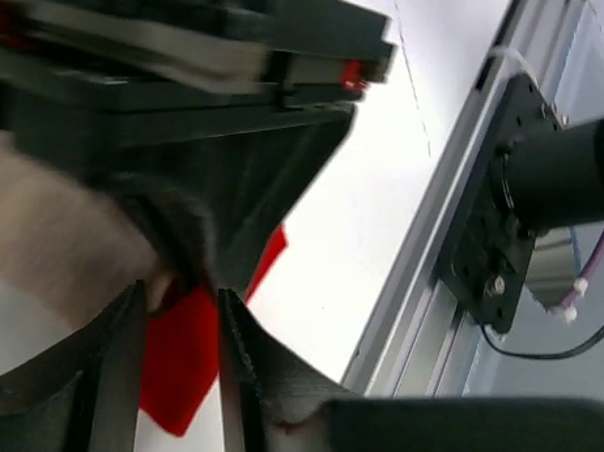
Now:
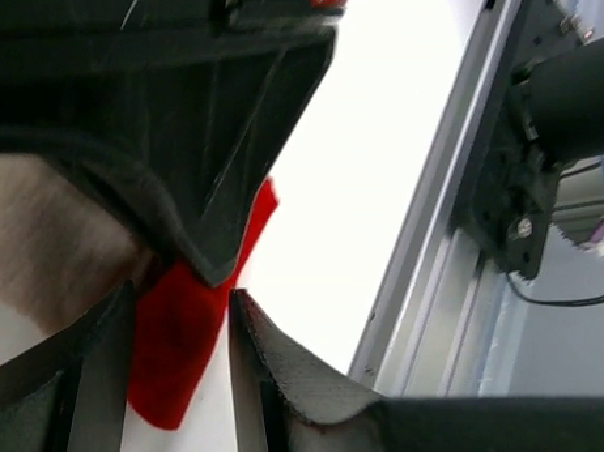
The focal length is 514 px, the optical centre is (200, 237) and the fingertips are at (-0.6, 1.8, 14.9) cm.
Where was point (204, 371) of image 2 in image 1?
[211, 382]
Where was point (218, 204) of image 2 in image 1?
[242, 241]
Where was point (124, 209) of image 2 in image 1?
[168, 238]
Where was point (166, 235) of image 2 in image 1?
[199, 263]
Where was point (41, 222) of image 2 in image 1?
[83, 240]
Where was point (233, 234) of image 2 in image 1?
[248, 267]
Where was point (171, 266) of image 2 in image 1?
[193, 290]
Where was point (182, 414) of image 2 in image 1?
[189, 422]
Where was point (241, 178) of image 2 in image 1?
[262, 221]
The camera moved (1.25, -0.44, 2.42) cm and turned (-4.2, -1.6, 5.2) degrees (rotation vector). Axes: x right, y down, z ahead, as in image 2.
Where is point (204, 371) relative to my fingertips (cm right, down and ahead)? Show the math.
Same point in image 1: (211, 382)
Lens distortion: small
Corrected for the turn = (211, 382) rotated by (4.2, 1.6, -5.2) degrees = (236, 340)
Disparity in x = 236 - 204 = 32 px
Pixels from centre = 236 - 200 = 36 px
Depth = (focal length * move right - pixels from centre * move ahead) / disparity = (514 * 1.25 - 36 * 2.42) / 32 = (642.5 - 87.12) / 32 = 555.38 / 32 = 17.4 cm
Right of the camera = (x - centre x) * depth / focal length = (204 - 200) * 17.4 / 514 = 0.1 cm
Down from the camera = (y - centre y) * depth / focal length = (371 - 237) * 17.4 / 514 = 4.5 cm
From the fingertips = (right, down, depth) - fingertips = (0.1, 4.5, 17.4) - (-0.6, 1.8, 14.9) = (0.7, 2.7, 2.5) cm
Would closing now pinch that exact spot? no
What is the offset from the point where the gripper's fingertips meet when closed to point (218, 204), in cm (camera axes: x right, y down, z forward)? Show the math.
Same point in image 1: (242, 241)
Lens distortion: small
Corrected for the turn = (242, 241) rotated by (4.2, 1.6, -5.2) degrees = (255, 199)
Disparity in x = 255 - 218 = 37 px
Pixels from centre = 255 - 200 = 55 px
Depth = (focal length * move right - pixels from centre * move ahead) / disparity = (514 * 1.25 - 55 * 2.42) / 37 = (642.5 - 133.1) / 37 = 509.4 / 37 = 13.8 cm
Right of the camera = (x - centre x) * depth / focal length = (218 - 200) * 13.8 / 514 = 0.5 cm
Down from the camera = (y - centre y) * depth / focal length = (204 - 237) * 13.8 / 514 = -0.9 cm
From the fingertips = (right, down, depth) - fingertips = (0.5, -0.9, 13.8) - (-0.6, 1.8, 14.9) = (1.1, -2.7, -1.1) cm
Would closing now pinch that exact spot? no
